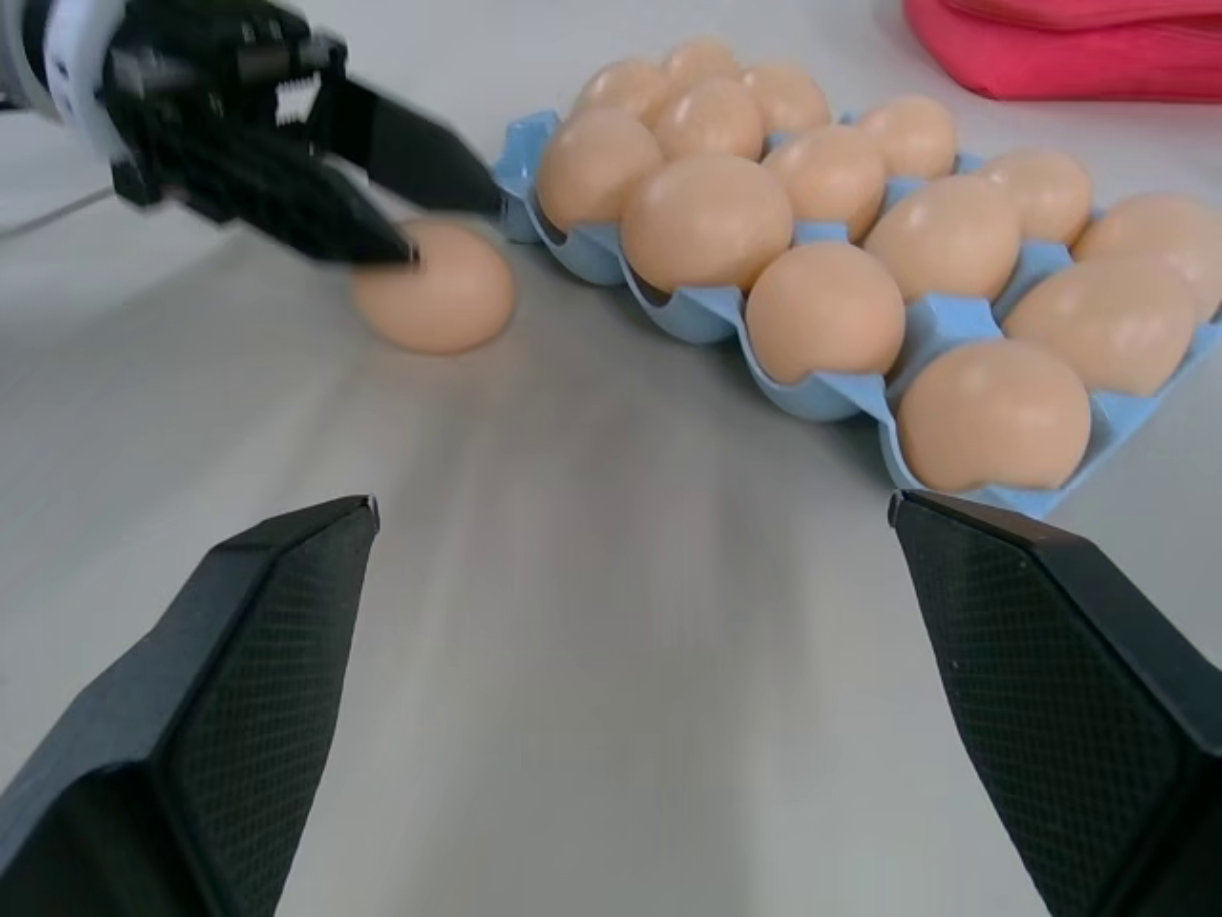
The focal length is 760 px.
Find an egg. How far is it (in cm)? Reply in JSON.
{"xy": [711, 218], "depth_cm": 21.6}
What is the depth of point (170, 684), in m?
0.059
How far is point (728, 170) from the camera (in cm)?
22.2
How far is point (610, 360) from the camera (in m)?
0.246
